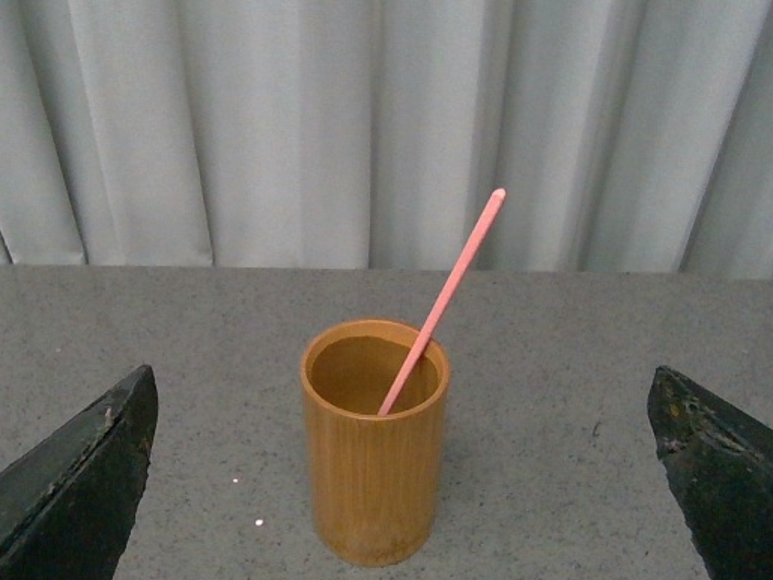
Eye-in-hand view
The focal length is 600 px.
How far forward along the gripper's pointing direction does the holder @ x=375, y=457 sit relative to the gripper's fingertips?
140 millimeters

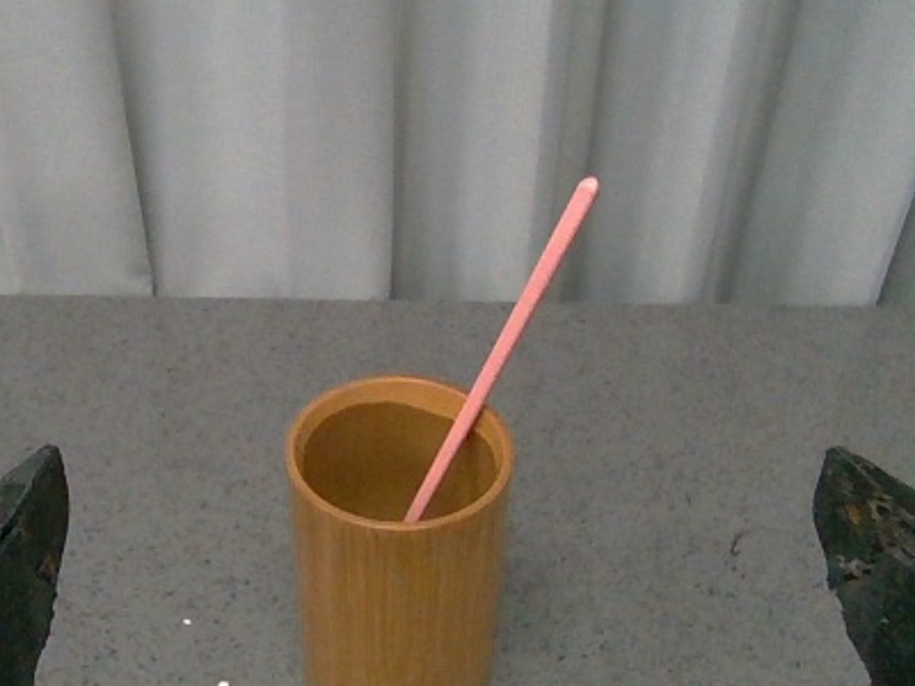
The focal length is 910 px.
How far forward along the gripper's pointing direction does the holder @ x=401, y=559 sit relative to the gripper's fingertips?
140 millimeters

